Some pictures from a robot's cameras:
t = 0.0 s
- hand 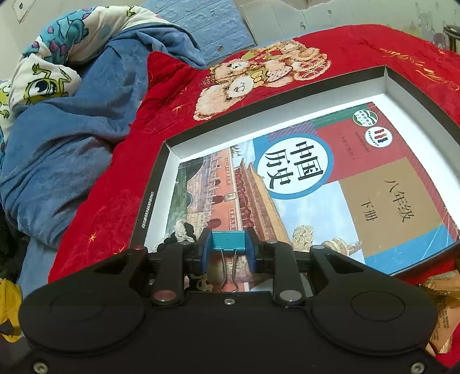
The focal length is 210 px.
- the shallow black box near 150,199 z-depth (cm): 23
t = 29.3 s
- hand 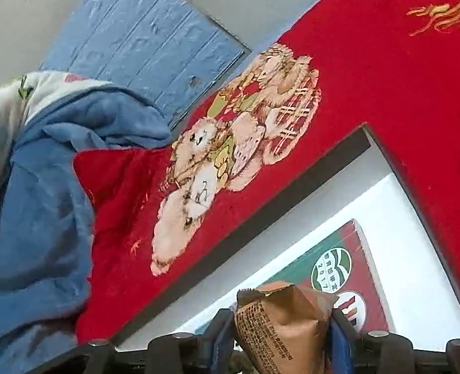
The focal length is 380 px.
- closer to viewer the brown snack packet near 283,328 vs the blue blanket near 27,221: brown snack packet
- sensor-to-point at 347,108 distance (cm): 31
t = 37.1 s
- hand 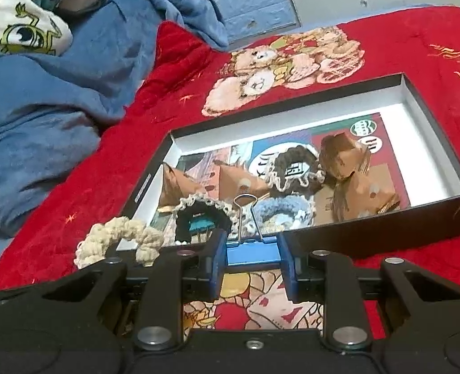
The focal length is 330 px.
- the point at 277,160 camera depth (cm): 33
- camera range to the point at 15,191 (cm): 49
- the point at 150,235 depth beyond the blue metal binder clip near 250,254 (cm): 9
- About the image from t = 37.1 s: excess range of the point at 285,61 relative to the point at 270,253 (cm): 46
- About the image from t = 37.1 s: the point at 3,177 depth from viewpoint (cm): 48
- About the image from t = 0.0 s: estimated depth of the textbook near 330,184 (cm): 17
